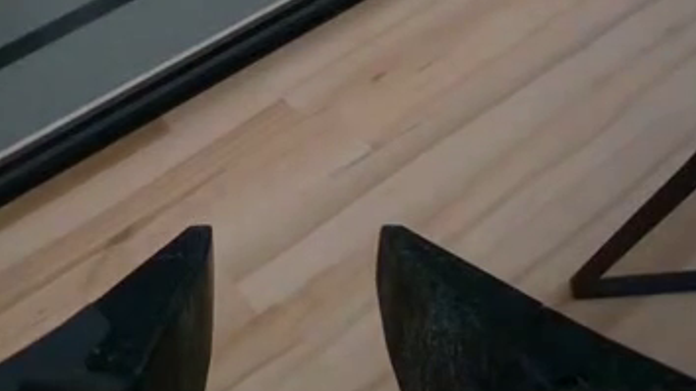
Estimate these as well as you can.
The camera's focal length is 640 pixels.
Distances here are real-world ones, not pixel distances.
Please estimate how far pixel 409,114 lies from pixel 539,309.
approx. 37.2 centimetres
Work out how far pixel 26,109 is from pixel 478,128.
approx. 138.7 centimetres
I'd like to know how much farther pixel 40,48 is than pixel 596,219 from where the camera is.
approx. 118.8 centimetres
Guess how far pixel 478,128 is from the lens.
approx. 44.2 centimetres
For pixel 539,309 and pixel 67,250, whose distance to the camera is larger?
pixel 67,250
Checking: how far is pixel 409,114 from my camera right now?
approx. 44.4 centimetres
Let me know the depth of pixel 26,109.
approx. 149.0 centimetres
